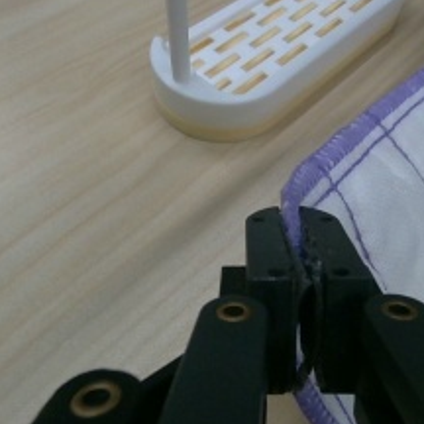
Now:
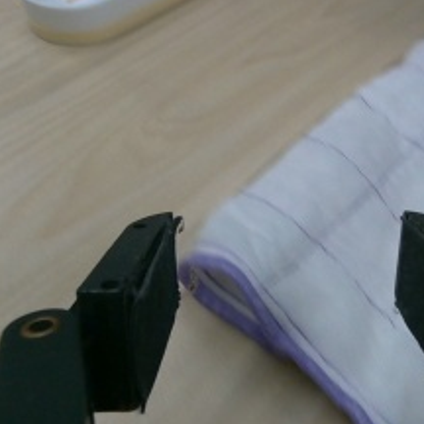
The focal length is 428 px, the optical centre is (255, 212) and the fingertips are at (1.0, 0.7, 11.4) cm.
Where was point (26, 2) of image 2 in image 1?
[166, 89]
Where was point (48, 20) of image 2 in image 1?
[195, 114]
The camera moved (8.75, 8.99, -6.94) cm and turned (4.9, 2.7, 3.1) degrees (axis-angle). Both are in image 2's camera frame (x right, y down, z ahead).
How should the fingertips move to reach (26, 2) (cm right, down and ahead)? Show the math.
Match in image 1: (166, 89)
Lens distortion: small
With the camera's turn undone = (166, 89) rotated by (-4.9, -2.7, -3.1) degrees = (141, 132)
Shift in y = 132 - 2 = 130 px
Pixels from centre = 132 - 212 = -80 px
Depth = (focal length * move down - pixels from centre * move ahead) / shift = (428 * 8.99 - (-80) * (-6.94)) / 130 = (3847.72 - 555.2) / 130 = 3292.52 / 130 = 25.3 cm
Right of the camera: about -13.6 cm
Down from the camera: about -12.6 cm
From the fingertips = (right, down, depth) - fingertips = (-13.6, -12.6, 25.3) - (1.0, 0.7, 11.4) = (-14.6, -13.3, 13.9) cm
If I closed now, would that point be between the fingertips? no
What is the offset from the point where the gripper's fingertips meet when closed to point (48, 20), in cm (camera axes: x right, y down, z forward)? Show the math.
Match in image 1: (195, 114)
Lens distortion: small
With the camera's turn undone = (195, 114) rotated by (-4.9, -2.7, -3.1) degrees = (171, 155)
Shift in y = 155 - 20 = 135 px
Pixels from centre = 155 - 212 = -57 px
Depth = (focal length * move down - pixels from centre * move ahead) / shift = (428 * 8.99 - (-57) * (-6.94)) / 135 = (3847.72 - 395.58) / 135 = 3452.14 / 135 = 25.6 cm
Right of the camera: about -12.5 cm
Down from the camera: about -11.6 cm
From the fingertips = (right, down, depth) - fingertips = (-12.5, -11.6, 25.6) - (1.0, 0.7, 11.4) = (-13.5, -12.3, 14.2) cm
If I closed now, would that point be between the fingertips? no
